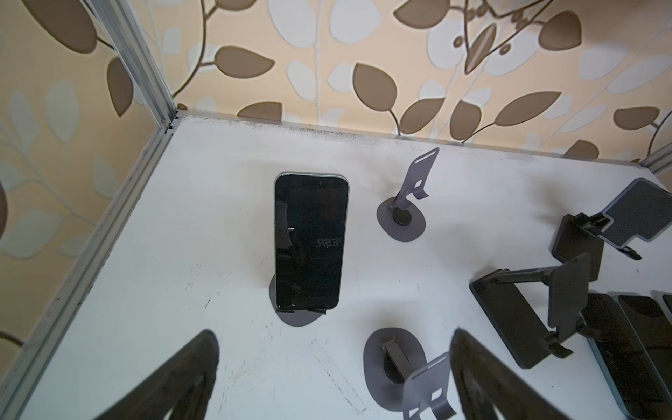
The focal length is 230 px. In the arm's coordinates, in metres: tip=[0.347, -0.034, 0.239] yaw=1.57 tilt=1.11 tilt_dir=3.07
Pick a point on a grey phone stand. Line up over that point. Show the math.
Grey phone stand: pixel (400, 216)
Where the gripper would land: (305, 379)
Error right in the picture ≈ 0.148 m
Error up in the picture ≈ 0.219 m
Picture right, in the arm's axes = (cos(yaw), sin(yaw)) = (cos(1.57), sin(1.57)) = (0.001, 1.000)
Picture up, in the arm's axes = (-sin(yaw), cos(yaw)) = (-1.000, 0.001)
Move = error right × picture right + error up × picture up = 0.148 × (0.001, 1.000) + 0.219 × (-1.000, 0.001) = (-0.219, 0.148) m
New position = tip + move = (0.347, -0.034) + (-0.219, 0.148) = (0.128, 0.114) m
Distance to move = √((-0.219)² + 0.148²) = 0.264 m
Lined up before the move (within 0.02 m)? 0.264 ≥ 0.02, so no
